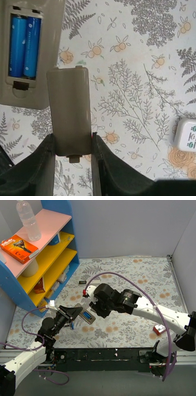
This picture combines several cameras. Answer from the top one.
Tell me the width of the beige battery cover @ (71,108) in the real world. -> 0.9 inches
